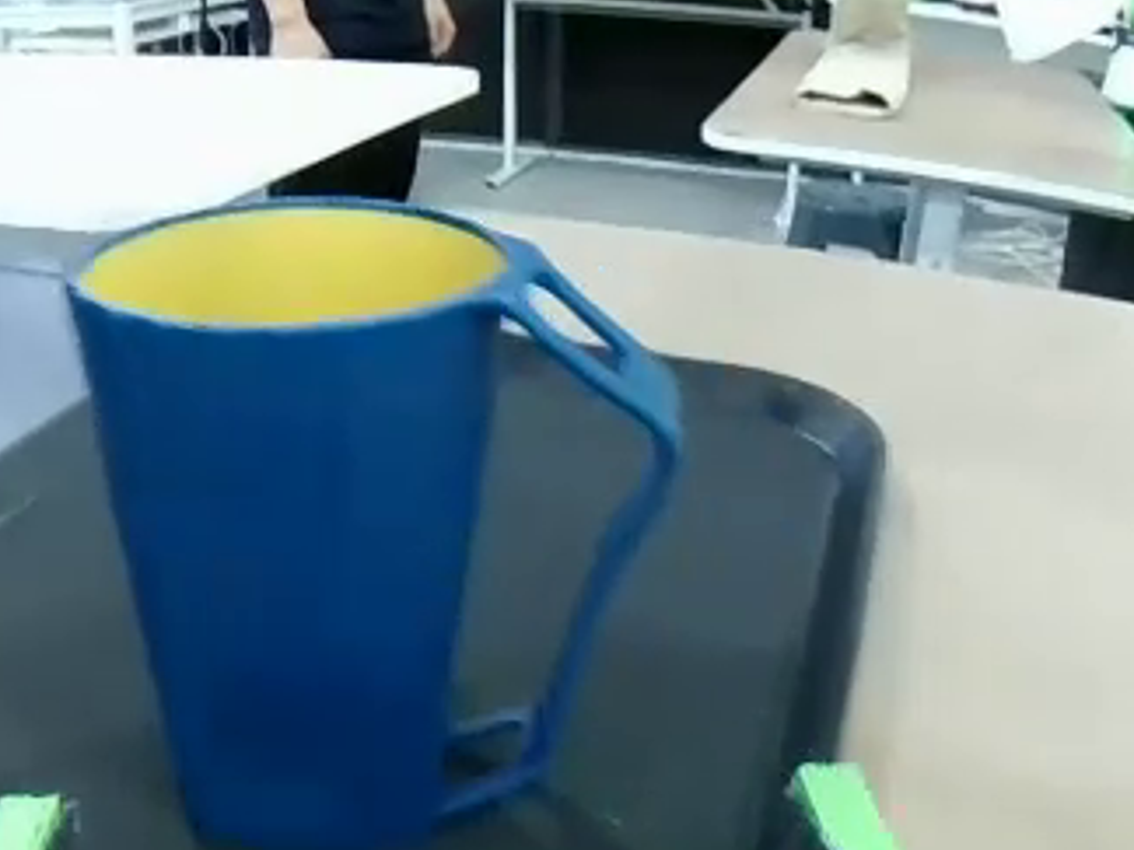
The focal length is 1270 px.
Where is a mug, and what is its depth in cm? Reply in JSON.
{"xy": [323, 522], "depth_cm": 20.9}
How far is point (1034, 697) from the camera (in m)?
0.298
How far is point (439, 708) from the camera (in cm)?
24.7
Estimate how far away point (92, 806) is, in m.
0.263
